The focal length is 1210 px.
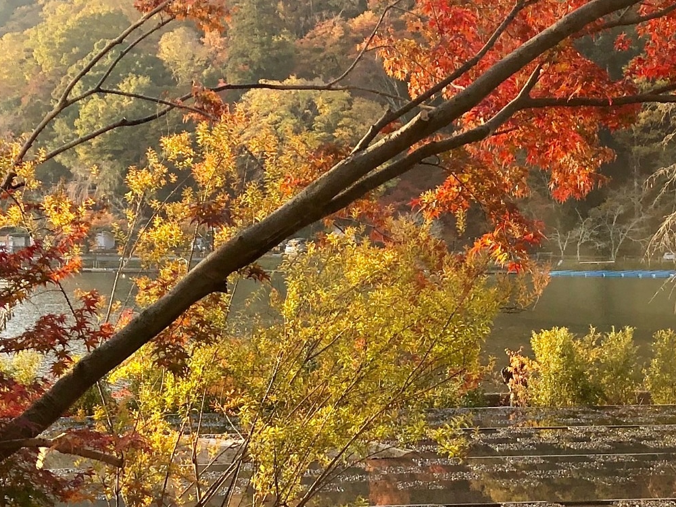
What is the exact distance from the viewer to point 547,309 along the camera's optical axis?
29.1m

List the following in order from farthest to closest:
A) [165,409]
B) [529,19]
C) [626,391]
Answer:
[626,391], [165,409], [529,19]

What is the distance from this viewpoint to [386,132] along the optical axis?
17.4 feet

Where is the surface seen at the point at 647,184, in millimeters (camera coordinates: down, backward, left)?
(-1511, -26587, -6829)

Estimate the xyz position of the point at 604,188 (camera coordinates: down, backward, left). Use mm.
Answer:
(-1621, -30324, -6683)

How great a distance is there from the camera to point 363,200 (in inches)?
234

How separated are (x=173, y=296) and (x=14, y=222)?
120 inches

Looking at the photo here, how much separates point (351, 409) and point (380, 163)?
2783 millimetres

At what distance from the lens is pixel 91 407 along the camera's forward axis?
433 inches

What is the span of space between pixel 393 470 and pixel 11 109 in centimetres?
2524

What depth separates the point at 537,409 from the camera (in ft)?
38.6

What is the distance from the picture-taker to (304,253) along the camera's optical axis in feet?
32.7

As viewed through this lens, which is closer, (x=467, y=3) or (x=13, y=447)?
(x=13, y=447)

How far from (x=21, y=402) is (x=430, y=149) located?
2.02 metres

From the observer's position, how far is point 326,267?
9.07 metres

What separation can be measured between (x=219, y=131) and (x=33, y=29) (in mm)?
23709

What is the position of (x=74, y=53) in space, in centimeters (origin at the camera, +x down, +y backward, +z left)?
(-501, -3032, 659)

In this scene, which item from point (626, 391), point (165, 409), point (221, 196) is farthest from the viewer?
point (626, 391)

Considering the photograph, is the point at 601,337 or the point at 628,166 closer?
the point at 601,337

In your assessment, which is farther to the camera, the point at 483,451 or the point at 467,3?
the point at 483,451

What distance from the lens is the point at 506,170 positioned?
5.73m

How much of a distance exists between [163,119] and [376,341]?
1788 centimetres

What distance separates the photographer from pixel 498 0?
572 cm
